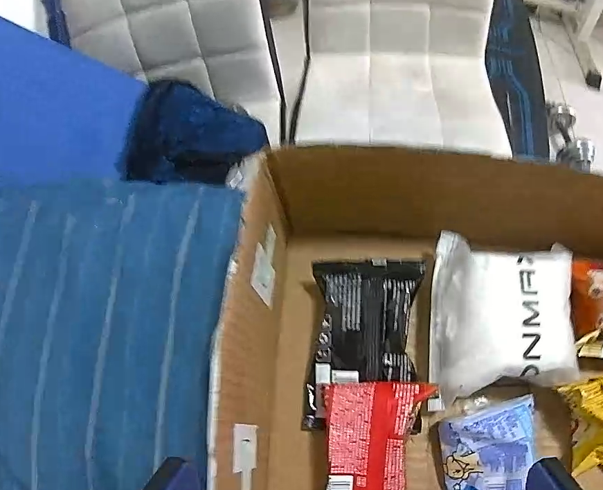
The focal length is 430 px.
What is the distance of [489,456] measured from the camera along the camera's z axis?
23.7cm

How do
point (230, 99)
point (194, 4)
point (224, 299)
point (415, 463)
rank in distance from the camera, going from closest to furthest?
1. point (224, 299)
2. point (415, 463)
3. point (194, 4)
4. point (230, 99)

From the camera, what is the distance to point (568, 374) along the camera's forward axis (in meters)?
0.244

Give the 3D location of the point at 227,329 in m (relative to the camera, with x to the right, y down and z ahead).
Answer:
(-0.041, 0.045, 0.226)

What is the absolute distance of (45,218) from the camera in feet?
1.290

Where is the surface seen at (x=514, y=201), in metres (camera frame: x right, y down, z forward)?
(0.151, -0.037, 0.280)

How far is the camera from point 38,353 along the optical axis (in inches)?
13.24

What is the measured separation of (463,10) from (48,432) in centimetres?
99.4

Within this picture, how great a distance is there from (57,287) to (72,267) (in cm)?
2.4

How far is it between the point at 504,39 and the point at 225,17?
1.045 metres

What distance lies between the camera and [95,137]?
0.678 meters

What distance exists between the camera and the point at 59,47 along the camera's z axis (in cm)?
58.3

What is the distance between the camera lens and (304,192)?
30.7 centimetres

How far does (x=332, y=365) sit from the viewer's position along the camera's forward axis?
291mm

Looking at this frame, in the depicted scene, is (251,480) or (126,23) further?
(126,23)

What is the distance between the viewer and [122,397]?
316mm

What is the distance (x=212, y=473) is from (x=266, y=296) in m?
0.132

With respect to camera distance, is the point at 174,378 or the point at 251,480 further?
the point at 174,378

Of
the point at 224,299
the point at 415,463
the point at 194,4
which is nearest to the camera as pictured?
the point at 224,299

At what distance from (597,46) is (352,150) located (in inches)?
81.23

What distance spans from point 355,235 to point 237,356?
0.513 feet

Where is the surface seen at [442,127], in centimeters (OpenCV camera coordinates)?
(26.5, -24.1, 78.5)
